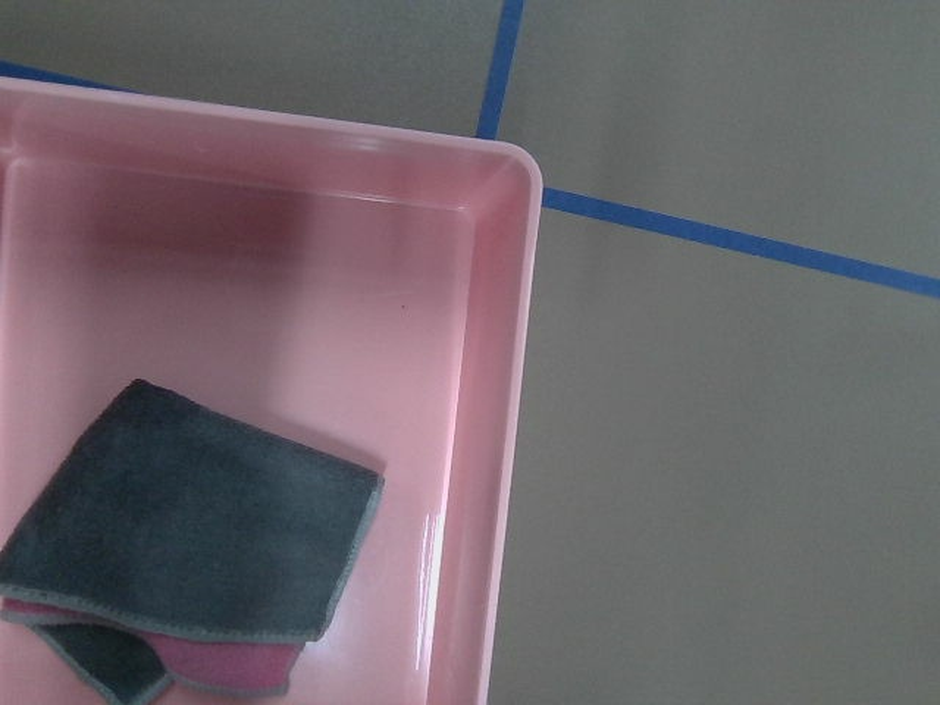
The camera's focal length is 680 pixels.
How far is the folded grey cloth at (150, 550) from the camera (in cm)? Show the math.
Physical size ≈ 14.8 cm
Opposite edges: (33, 504), (329, 622)
Apparent size = sqrt((329 - 33)^2 + (622 - 504)^2) = 319 px
Depth = focal length * physical size / apparent size = 680 * 14.8 / 319 = 31.5 cm
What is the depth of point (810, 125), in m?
0.360
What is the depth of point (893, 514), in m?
0.384
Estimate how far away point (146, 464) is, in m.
0.318
